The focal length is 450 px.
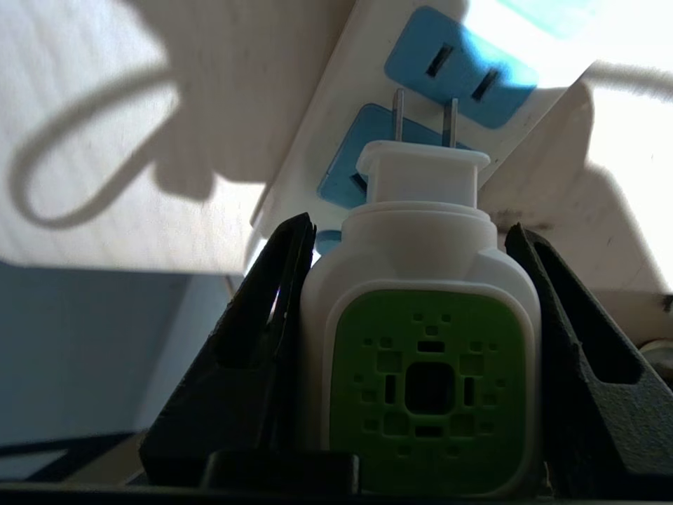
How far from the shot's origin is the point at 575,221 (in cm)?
17.6

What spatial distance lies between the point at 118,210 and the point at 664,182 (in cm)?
21.6

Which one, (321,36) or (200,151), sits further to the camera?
(200,151)

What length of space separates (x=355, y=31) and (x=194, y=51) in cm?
5.0

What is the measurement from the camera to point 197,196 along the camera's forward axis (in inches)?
7.17

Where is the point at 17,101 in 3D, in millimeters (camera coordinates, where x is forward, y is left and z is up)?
(160, 106, 51)

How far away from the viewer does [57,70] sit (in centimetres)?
14.8

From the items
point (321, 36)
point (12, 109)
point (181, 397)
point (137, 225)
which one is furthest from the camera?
point (137, 225)

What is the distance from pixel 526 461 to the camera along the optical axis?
7.3cm

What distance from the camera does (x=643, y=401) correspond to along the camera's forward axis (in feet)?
0.217

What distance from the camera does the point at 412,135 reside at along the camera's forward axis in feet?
0.453

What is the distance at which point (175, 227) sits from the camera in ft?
0.647

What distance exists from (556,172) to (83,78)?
6.44 inches

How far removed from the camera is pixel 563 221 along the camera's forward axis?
177 mm

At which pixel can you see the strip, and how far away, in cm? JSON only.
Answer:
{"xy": [343, 141], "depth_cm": 14.6}

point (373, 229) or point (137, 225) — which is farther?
point (137, 225)

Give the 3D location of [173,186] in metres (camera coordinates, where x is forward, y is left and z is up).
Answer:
(0.179, 0.062, 0.026)

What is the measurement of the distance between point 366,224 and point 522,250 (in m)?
0.040
